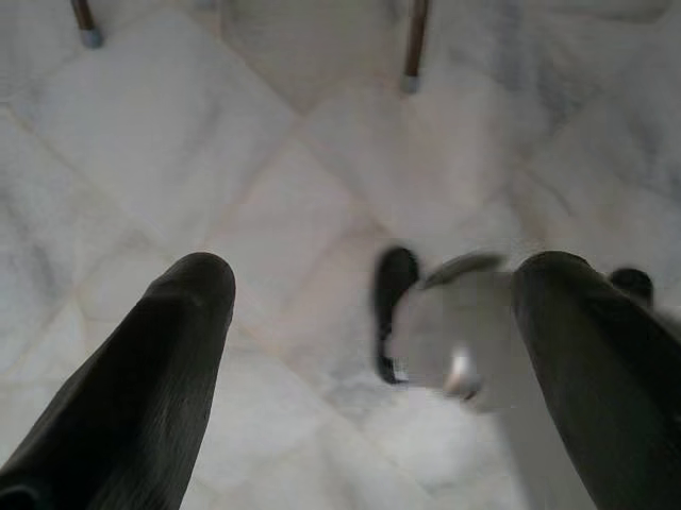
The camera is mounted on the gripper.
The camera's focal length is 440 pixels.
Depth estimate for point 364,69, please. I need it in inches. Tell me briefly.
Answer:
The distance between the lens and point 364,69 is 21.5 inches.
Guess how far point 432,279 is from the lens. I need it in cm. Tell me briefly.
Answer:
From the viewpoint of this photo, point 432,279 is 26.5 centimeters away.
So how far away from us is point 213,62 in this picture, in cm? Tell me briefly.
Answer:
From the viewpoint of this photo, point 213,62 is 55.0 centimeters away.
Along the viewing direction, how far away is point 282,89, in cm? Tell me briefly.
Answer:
Relative to the camera, point 282,89 sits at a depth of 55.2 centimeters.
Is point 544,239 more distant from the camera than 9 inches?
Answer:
Yep.
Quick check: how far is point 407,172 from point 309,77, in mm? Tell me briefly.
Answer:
The distance from point 407,172 to point 309,77 is 174 millimeters.
